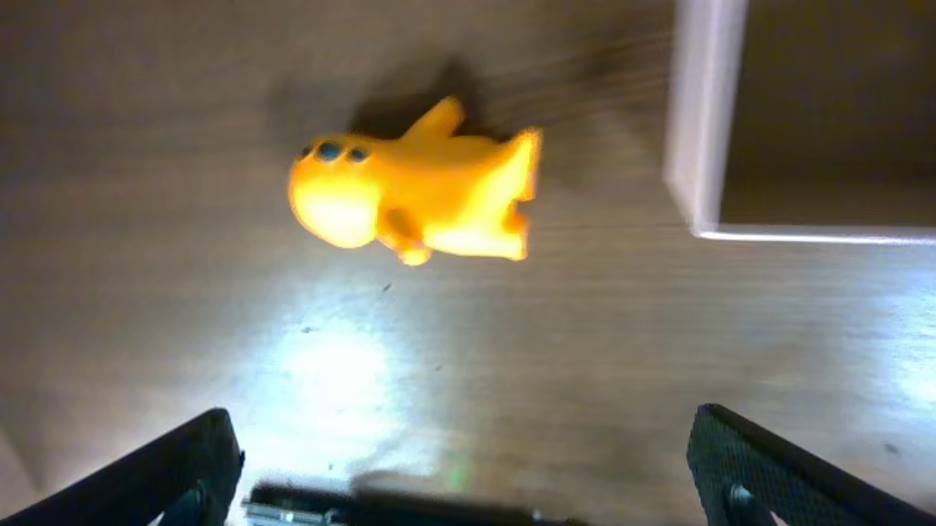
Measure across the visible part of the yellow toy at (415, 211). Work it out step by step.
Real size ≈ 8.0 cm
Edges: (415, 123), (415, 265)
Size in pixels = 265 − 123 = 142 px
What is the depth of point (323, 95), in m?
0.299
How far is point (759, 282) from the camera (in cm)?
27.0
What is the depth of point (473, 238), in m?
0.245
